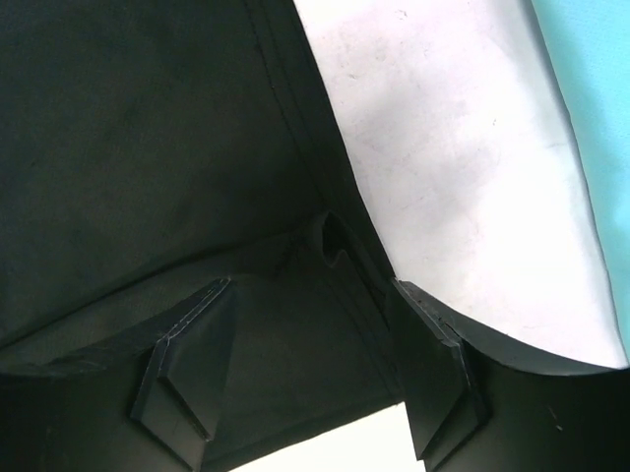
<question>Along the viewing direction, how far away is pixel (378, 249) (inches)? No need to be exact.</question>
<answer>7 inches</answer>
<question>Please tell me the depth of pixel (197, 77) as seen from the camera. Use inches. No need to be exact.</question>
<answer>6 inches</answer>
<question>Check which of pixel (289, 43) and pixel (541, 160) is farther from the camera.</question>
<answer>Pixel (541, 160)</answer>
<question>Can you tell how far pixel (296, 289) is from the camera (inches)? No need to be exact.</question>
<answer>8 inches</answer>
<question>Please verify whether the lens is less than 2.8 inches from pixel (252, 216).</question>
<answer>Nope</answer>
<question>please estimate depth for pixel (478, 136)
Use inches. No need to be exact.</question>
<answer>7 inches</answer>
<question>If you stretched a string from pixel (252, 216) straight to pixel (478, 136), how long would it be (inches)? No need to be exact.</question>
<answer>4 inches</answer>
